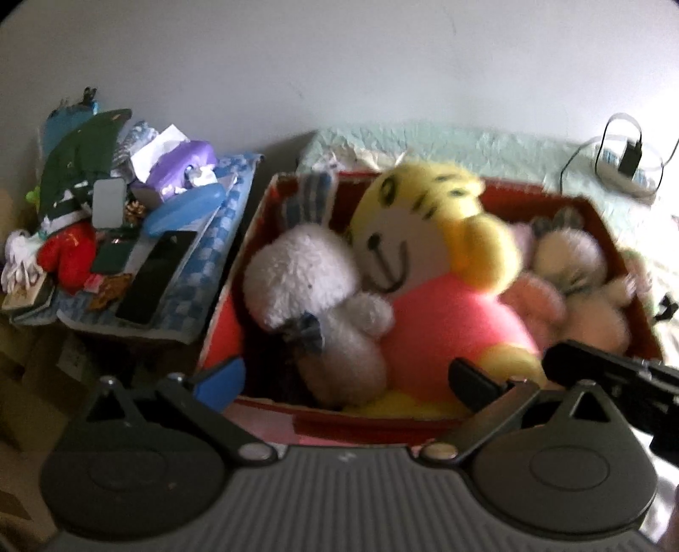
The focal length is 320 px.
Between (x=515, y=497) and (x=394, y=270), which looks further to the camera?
(x=394, y=270)

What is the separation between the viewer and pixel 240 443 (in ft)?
0.202

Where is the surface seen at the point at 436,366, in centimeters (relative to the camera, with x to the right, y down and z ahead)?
(4.2, 4.1, 14.7)

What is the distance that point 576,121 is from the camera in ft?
1.596

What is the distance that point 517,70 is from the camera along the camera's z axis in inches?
17.34

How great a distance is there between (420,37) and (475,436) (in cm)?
60.3

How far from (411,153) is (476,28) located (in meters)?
0.284

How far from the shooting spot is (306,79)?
0.512 metres

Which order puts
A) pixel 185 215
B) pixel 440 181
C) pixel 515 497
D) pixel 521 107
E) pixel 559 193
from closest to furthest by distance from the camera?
1. pixel 515 497
2. pixel 440 181
3. pixel 559 193
4. pixel 185 215
5. pixel 521 107

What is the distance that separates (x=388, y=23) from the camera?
1.359 feet

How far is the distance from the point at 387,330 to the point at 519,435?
0.366 feet

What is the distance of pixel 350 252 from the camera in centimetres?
19.2

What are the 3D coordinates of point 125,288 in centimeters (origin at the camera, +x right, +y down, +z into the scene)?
(-31.7, 0.8, 36.6)

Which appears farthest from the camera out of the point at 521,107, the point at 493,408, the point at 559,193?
the point at 521,107

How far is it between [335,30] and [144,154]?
0.403 m

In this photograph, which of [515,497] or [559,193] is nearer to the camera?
[515,497]

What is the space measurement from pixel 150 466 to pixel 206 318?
1.104 ft

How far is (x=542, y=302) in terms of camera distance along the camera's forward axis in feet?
0.605

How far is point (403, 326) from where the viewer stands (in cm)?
16.6

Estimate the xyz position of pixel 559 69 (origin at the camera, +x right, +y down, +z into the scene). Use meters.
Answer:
(0.412, -0.419, 0.412)

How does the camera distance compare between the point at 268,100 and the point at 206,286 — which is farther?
the point at 268,100

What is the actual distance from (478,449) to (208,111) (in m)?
0.727

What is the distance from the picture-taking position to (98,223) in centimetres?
37.0
